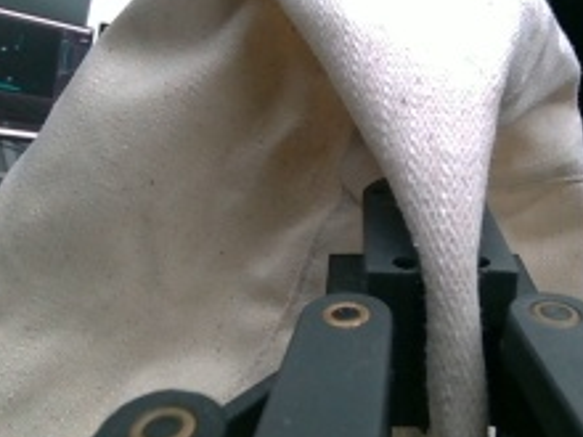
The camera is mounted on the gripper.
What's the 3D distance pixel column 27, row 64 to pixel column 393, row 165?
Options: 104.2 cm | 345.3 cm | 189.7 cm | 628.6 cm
189.7 cm
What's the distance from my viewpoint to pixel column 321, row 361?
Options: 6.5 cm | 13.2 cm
6.5 cm
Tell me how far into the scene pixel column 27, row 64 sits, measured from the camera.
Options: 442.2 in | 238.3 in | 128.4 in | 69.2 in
69.2 in
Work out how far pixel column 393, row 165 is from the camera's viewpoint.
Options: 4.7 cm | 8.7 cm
8.7 cm
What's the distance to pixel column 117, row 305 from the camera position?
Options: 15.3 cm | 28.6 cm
15.3 cm
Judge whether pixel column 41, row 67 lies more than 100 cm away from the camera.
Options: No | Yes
Yes
